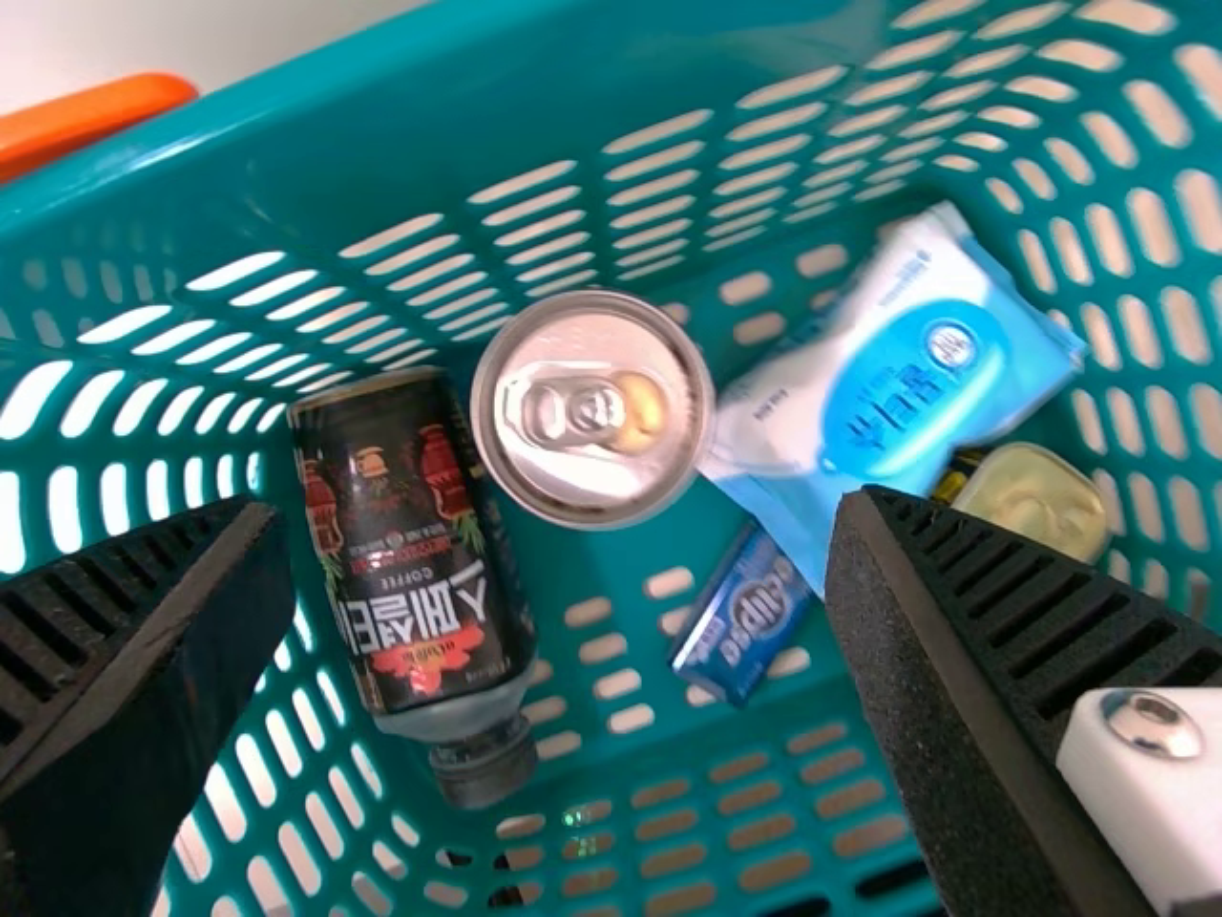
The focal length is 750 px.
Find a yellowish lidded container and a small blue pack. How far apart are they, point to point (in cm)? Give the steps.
Yellowish lidded container: pixel (1032, 501), depth ≈ 28.1 cm
Small blue pack: pixel (743, 616), depth ≈ 30.9 cm
Gap across the image ≈ 11.6 cm
Depth gap = 30.9 − 28.1 = 2.8 cm
Distance = √(gap across the image² + depth gap²) = √(11.6² + 2.8²) = 11.9 cm
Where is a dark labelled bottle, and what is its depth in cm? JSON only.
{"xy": [424, 554], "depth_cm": 25.8}
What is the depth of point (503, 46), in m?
0.118
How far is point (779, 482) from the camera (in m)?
0.285
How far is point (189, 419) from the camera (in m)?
0.242
